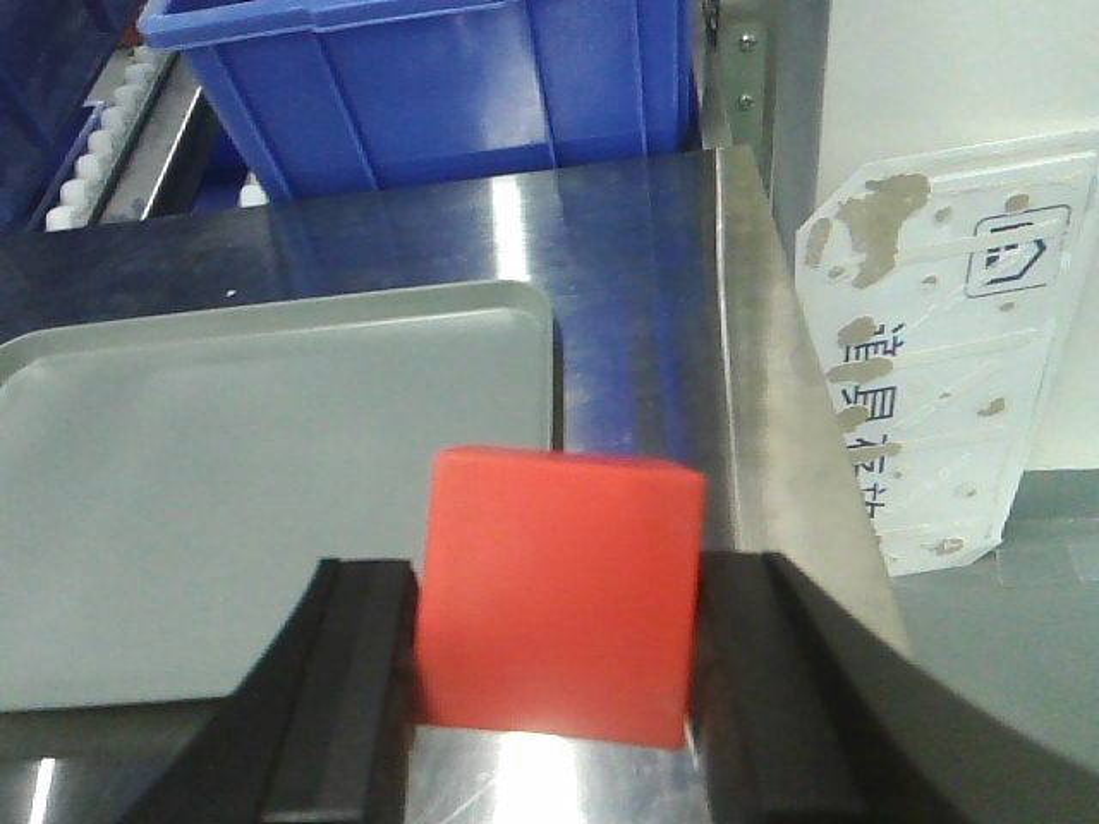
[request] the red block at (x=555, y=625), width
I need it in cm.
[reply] That'd be about 3.2 cm.
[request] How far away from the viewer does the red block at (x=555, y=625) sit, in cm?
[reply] Roughly 10.0 cm from the viewpoint.
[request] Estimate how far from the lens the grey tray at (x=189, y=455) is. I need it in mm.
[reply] Its depth is about 446 mm.
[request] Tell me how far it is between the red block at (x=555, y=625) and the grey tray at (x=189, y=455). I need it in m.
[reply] Just about 0.394 m.
